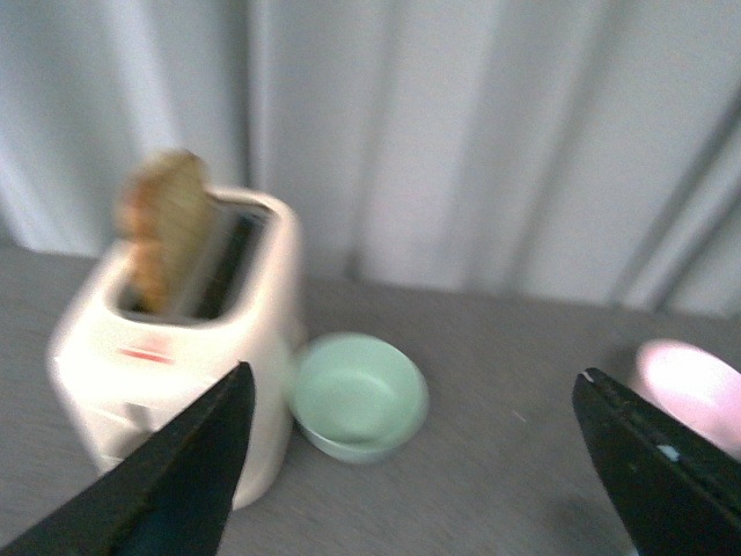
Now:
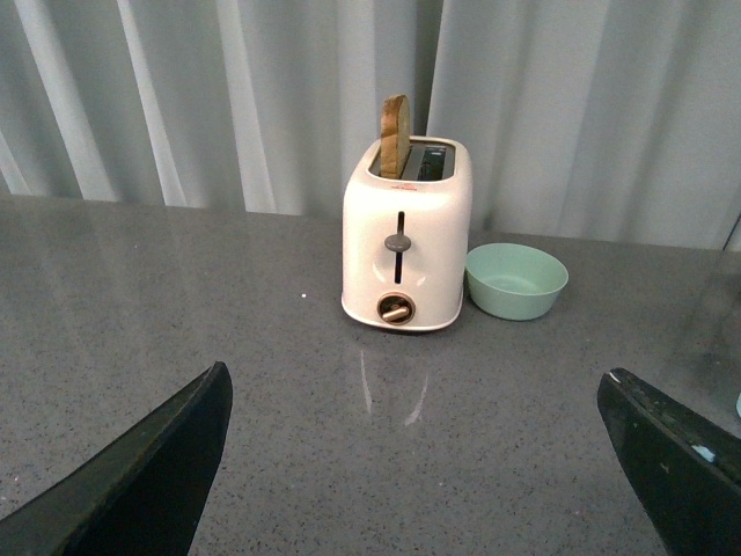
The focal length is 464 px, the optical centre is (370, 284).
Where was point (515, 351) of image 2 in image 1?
[345, 524]
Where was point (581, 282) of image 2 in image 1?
[449, 371]
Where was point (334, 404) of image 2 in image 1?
out of view
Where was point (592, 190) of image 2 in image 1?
[472, 237]
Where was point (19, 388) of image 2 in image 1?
out of view
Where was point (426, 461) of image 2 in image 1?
out of view
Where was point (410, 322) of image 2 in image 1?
hidden
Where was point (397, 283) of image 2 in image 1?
hidden
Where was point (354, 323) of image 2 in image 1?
hidden
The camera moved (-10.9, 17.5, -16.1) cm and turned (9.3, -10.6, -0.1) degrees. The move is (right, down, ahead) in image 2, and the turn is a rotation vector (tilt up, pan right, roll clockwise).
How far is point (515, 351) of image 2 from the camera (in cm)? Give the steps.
Same point in image 1: (345, 524)
Lens distortion: small
With the camera's turn undone = (345, 524) rotated by (-9.3, 10.6, 0.1) degrees = (433, 632)
Disparity in y = 632 - 351 = 281 px
Pixels from centre = 632 - 284 = 348 px
Depth = (focal length × move down - pixels from centre × move ahead) / disparity = (464 × 17.5 - 348 × (-16.1)) / 281 = (8120 - (-5602.8)) / 281 = 13722.8 / 281 = 48.8 cm
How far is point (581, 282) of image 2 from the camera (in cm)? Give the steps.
Same point in image 1: (449, 371)
Lens distortion: small
With the camera's turn undone = (449, 371) rotated by (-9.3, 10.6, 0.1) degrees = (547, 459)
Disparity in y = 459 - 282 = 177 px
Pixels from centre = 459 - 284 = 175 px
Depth = (focal length × move down - pixels from centre × move ahead) / disparity = (464 × 17.5 - 175 × (-16.1)) / 177 = (8120 - (-2817.5)) / 177 = 10937.5 / 177 = 61.8 cm
